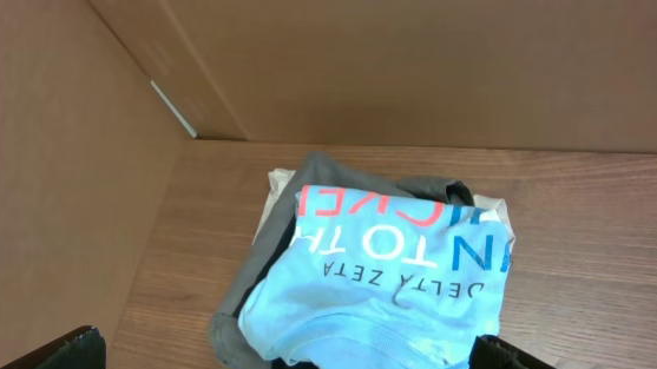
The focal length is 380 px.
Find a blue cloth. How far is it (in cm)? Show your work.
Position in the image: (373, 304)
Edge pixels: (259, 282), (498, 323)
Apparent size = sqrt((498 - 259)**2 + (323 - 282)**2) = 242 px
Real size ~ 20.8 cm
Distance = focal length * real size / apparent size = 380 * 20.8 / 242 = 32.7 cm
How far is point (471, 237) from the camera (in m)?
0.339
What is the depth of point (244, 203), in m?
0.577
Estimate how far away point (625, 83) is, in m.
0.374
